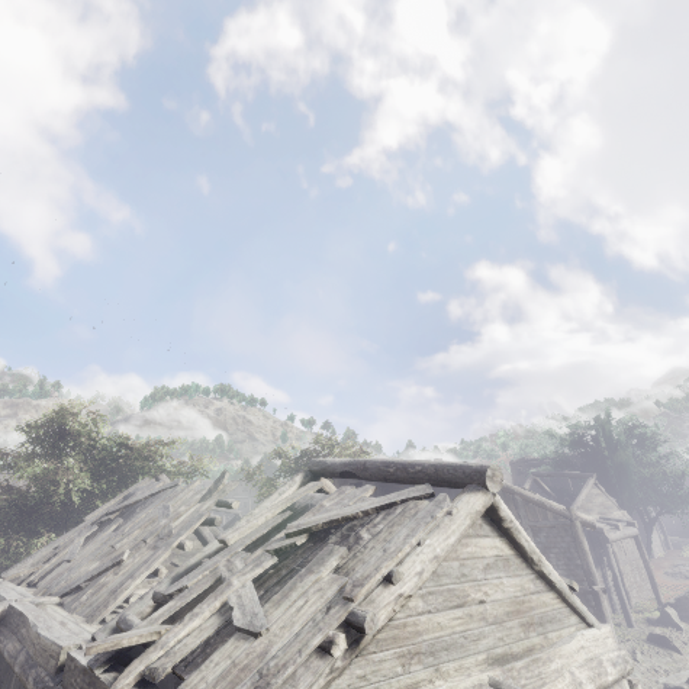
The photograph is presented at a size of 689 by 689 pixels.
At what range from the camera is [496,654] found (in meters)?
7.47

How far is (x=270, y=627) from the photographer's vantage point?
5.77 meters

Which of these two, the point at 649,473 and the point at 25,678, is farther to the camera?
the point at 649,473

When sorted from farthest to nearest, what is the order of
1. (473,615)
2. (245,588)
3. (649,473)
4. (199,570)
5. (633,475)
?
1. (649,473)
2. (633,475)
3. (199,570)
4. (473,615)
5. (245,588)

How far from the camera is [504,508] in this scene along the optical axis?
7955 mm

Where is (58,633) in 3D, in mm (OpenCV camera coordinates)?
(-5176, 5226, 8510)

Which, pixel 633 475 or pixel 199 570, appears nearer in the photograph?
pixel 199 570

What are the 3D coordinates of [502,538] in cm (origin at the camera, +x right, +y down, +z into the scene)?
(259, 325, 811)

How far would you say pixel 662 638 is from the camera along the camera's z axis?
1011 inches

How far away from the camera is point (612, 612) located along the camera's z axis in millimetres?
31707

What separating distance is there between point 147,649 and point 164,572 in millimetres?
4569

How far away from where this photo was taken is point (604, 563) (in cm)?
3255

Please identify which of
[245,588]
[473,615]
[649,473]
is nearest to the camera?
[245,588]

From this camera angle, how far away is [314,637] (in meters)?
5.40

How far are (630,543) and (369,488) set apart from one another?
36.0 metres

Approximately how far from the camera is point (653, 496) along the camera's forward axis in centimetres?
4184

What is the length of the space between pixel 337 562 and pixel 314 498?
286cm

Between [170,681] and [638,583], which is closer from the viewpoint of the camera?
[170,681]

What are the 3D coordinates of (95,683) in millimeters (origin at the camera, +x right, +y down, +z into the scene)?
(-3268, 4431, 6220)

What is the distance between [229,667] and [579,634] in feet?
22.7

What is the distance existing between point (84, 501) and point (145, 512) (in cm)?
903

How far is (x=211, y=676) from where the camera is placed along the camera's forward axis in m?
5.32

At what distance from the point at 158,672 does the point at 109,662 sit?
112 centimetres
